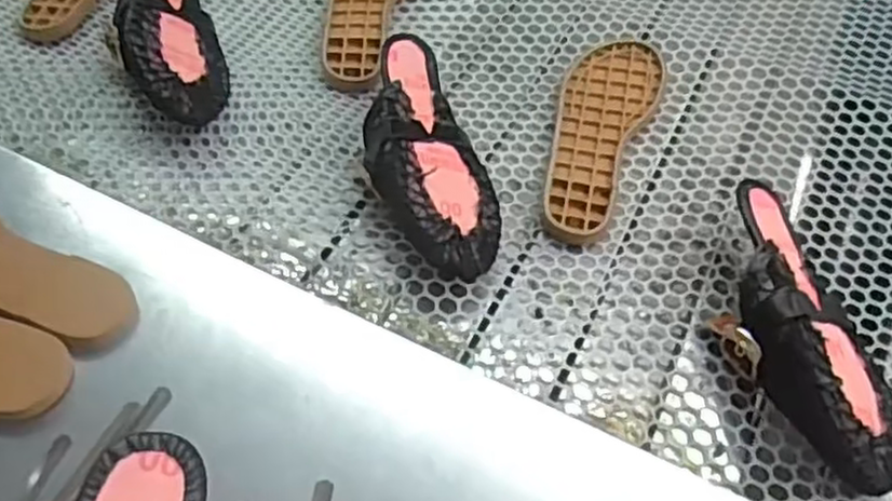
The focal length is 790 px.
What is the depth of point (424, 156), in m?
0.577
